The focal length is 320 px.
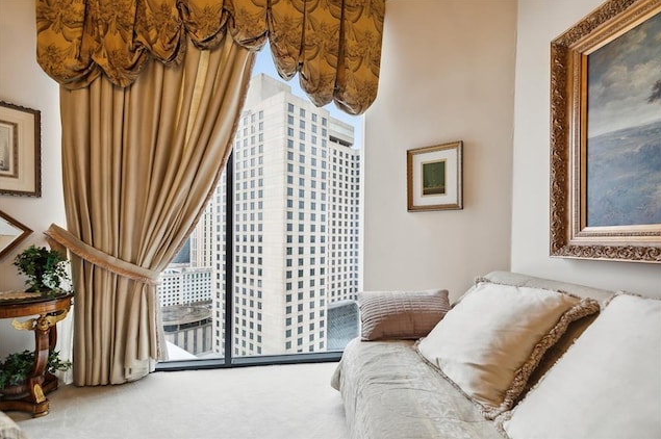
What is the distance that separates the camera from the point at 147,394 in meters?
1.92

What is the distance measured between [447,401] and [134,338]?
188 cm

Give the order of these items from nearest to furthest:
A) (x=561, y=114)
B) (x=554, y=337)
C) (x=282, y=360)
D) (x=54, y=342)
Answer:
(x=554, y=337) → (x=561, y=114) → (x=54, y=342) → (x=282, y=360)

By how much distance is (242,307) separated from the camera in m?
2.48

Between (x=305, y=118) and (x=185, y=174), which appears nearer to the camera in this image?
(x=185, y=174)

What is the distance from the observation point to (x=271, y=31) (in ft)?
6.90

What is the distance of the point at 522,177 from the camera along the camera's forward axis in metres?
1.94

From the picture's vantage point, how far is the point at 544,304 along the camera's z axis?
1.23 meters

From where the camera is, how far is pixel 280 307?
2.50 meters

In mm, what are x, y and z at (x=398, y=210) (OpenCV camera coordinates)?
(489, -65, 2325)

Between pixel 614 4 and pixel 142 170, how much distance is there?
8.62 feet

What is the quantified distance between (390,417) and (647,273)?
45.2 inches

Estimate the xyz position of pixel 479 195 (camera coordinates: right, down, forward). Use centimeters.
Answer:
(97, -16, 210)

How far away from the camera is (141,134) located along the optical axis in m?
2.10

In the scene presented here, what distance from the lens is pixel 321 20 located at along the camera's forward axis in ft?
7.05

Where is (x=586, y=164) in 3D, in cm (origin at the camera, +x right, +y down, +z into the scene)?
(120, -26, 151)

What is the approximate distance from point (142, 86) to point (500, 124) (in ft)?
7.66

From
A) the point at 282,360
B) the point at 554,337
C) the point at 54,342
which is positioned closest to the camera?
the point at 554,337

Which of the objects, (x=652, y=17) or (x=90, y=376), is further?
(x=90, y=376)

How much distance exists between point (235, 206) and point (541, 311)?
6.58ft

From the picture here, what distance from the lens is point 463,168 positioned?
6.95 feet

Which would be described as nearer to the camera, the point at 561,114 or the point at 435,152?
the point at 561,114

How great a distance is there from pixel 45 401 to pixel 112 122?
164 centimetres
